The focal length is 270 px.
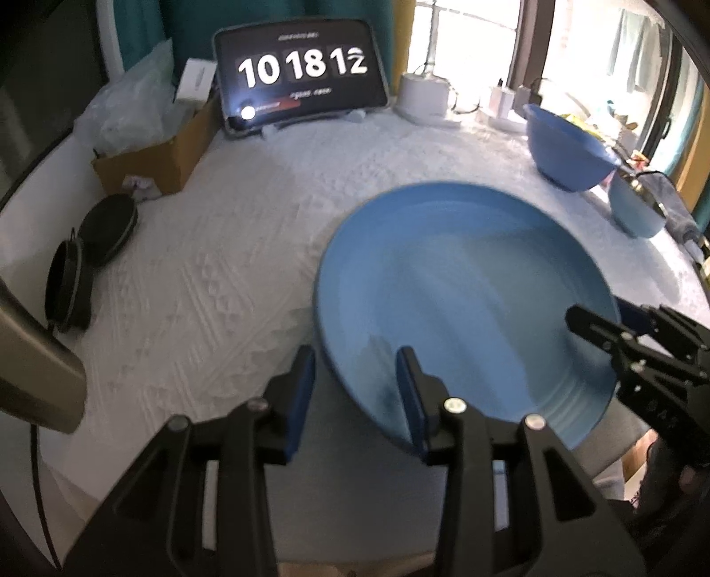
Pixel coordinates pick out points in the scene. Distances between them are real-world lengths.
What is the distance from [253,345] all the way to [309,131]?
293mm

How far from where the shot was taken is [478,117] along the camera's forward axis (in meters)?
0.396

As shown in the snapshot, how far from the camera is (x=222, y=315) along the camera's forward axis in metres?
0.162

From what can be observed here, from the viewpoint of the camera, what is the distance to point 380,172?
26.0 centimetres

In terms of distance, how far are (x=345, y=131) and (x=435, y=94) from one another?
18.0 centimetres

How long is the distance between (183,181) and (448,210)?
27.2cm

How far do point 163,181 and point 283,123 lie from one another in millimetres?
181

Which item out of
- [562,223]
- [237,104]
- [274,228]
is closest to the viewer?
[274,228]

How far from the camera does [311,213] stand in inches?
8.67

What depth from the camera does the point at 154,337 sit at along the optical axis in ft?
0.489

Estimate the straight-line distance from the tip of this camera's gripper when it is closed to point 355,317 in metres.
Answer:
0.021

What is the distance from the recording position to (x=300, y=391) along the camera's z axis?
3.49 inches

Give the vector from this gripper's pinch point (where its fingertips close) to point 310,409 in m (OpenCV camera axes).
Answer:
(-0.022, 0.031, 0.002)

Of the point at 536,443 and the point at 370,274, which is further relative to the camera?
the point at 370,274

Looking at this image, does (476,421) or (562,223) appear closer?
(476,421)

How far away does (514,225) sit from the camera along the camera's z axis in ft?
0.604

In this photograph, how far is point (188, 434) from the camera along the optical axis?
61 mm

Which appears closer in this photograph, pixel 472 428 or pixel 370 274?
pixel 472 428

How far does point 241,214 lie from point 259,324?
112mm

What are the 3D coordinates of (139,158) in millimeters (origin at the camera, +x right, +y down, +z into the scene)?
(-220, -131, 192)

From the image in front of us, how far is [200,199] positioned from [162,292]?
111 millimetres

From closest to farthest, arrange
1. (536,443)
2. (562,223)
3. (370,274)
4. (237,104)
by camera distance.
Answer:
1. (536,443)
2. (370,274)
3. (562,223)
4. (237,104)

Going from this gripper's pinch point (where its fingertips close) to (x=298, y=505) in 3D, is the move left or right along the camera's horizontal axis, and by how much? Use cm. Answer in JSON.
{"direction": "left", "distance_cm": 2.7}

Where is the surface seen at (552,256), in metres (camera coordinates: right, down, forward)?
(0.152, -0.023, 0.166)

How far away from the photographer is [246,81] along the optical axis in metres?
0.266

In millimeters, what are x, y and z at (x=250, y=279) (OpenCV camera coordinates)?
(-71, -5, 179)

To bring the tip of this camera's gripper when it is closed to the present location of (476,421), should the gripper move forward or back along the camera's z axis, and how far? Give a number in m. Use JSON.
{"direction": "back", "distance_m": 0.062}
